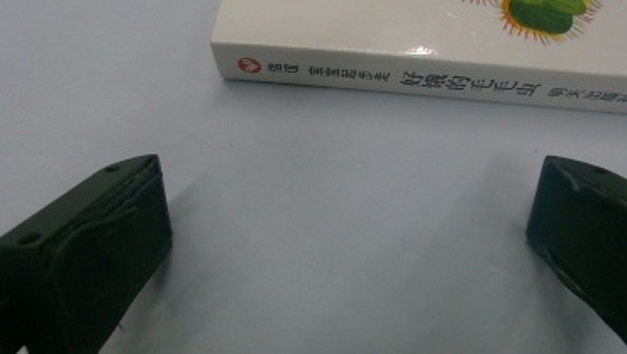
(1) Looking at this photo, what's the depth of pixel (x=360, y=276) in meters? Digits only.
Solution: 0.093
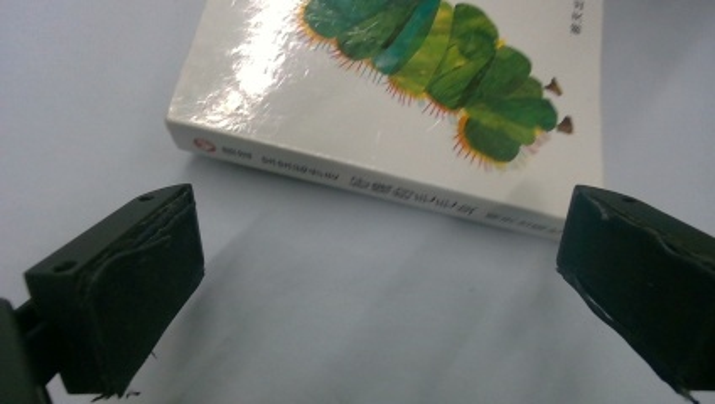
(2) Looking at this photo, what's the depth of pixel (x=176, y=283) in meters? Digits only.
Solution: 0.074
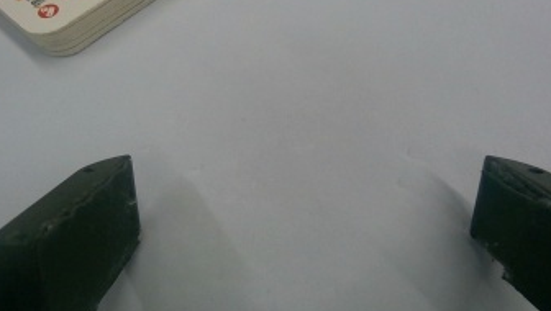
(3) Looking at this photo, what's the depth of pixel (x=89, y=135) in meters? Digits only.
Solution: 0.110
